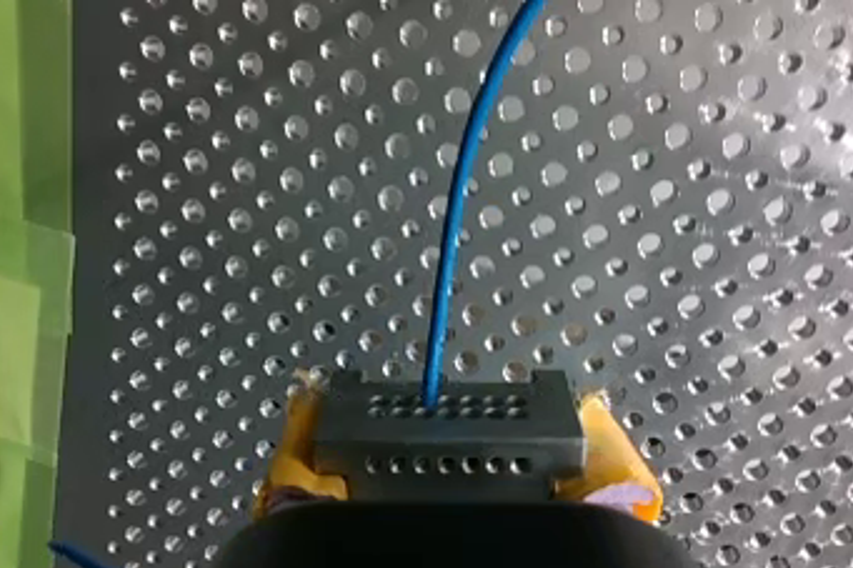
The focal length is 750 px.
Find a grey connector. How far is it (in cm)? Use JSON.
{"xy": [449, 466], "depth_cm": 11.9}
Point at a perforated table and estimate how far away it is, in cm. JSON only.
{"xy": [781, 251], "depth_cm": 27.4}
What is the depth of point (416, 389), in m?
0.129
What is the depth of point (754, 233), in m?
0.274
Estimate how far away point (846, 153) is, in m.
0.261
